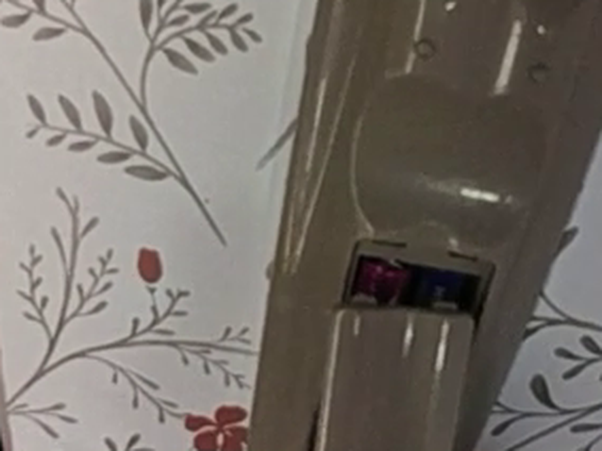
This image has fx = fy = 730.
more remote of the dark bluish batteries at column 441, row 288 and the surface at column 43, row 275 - The surface at column 43, row 275.
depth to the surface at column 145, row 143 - 136 millimeters.
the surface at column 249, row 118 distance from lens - 131 millimeters.
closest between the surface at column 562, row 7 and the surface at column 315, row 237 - The surface at column 562, row 7.
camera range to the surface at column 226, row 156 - 136 millimeters.
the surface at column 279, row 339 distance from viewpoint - 131 millimeters.
